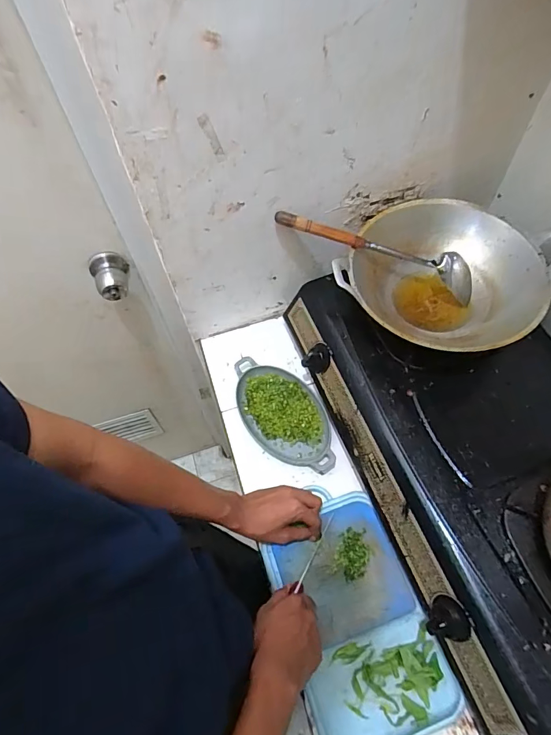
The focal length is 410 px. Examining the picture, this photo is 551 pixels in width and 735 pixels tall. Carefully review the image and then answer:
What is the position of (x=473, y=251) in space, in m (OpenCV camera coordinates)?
(0.332, -0.195, 0.691)

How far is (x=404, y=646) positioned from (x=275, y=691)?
9.43 inches

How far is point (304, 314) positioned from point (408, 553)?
430 millimetres

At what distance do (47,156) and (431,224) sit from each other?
23.35 inches

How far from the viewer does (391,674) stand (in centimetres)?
55.0

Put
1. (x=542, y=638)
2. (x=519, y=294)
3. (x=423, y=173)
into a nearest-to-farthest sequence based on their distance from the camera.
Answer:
1. (x=542, y=638)
2. (x=519, y=294)
3. (x=423, y=173)

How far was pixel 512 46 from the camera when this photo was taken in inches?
21.93

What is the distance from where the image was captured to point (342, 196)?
66.4cm

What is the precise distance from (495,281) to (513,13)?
1.146 feet

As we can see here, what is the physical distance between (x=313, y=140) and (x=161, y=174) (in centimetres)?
21.0

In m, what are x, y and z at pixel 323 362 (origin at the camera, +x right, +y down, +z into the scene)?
(0.082, -0.009, 0.707)

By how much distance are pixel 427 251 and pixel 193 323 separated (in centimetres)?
45.0

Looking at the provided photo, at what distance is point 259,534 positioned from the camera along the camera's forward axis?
561 millimetres

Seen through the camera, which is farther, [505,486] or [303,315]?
[303,315]

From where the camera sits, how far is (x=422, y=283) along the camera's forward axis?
715mm

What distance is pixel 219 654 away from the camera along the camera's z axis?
409 millimetres

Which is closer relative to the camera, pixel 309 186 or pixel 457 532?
pixel 457 532

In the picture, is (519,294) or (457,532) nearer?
(457,532)

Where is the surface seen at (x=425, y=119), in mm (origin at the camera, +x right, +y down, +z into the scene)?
(216, -357, 593)

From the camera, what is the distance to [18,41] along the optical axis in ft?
1.434

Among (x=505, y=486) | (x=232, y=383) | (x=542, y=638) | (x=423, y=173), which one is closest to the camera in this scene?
(x=542, y=638)

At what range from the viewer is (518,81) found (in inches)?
23.58

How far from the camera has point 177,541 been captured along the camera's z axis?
1.286 ft
